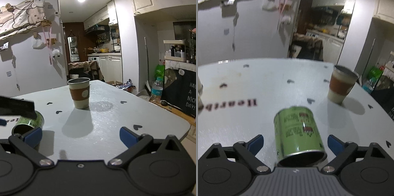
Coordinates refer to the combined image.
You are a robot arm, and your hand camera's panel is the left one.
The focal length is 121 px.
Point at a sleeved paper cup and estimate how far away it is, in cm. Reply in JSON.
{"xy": [80, 95], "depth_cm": 42.3}
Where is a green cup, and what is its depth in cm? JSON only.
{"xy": [29, 126], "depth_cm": 24.9}
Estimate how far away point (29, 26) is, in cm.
103.4
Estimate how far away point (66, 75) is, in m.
1.38
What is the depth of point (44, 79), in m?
1.31
